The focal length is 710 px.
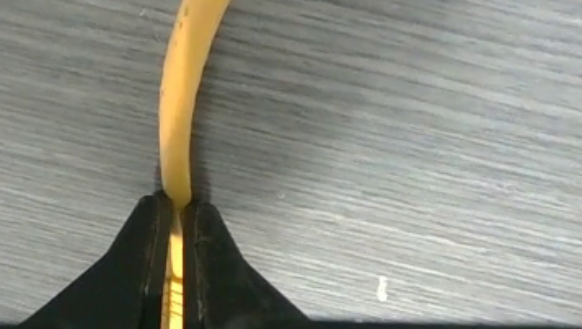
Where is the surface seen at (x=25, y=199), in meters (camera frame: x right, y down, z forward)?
(-0.061, 0.008, 0.156)

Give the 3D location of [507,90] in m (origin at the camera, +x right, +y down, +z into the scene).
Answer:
(0.034, -0.012, 0.119)

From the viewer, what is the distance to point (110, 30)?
0.376ft

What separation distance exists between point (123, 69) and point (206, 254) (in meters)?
0.039

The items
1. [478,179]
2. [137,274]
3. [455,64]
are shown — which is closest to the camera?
[137,274]

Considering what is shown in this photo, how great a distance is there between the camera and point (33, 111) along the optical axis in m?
0.132

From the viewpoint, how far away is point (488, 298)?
0.170m

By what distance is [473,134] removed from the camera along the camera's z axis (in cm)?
12.8

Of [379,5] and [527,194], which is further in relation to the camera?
[527,194]

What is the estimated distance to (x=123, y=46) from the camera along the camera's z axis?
11.7 cm

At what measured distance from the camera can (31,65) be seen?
0.122 meters

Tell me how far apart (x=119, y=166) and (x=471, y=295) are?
3.36 inches

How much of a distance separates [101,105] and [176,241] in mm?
35

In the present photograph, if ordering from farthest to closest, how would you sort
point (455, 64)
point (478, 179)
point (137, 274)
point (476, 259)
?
1. point (476, 259)
2. point (478, 179)
3. point (455, 64)
4. point (137, 274)

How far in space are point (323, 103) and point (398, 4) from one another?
2.4 cm

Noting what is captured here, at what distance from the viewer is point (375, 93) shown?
122mm

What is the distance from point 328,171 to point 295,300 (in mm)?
52

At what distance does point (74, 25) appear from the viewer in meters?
0.114

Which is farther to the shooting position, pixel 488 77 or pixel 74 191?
pixel 74 191

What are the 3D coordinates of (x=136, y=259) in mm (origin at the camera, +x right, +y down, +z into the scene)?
(-23, 14, 101)

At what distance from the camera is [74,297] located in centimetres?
8.7

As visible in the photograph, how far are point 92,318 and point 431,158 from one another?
0.075m

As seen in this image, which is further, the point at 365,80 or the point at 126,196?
the point at 126,196
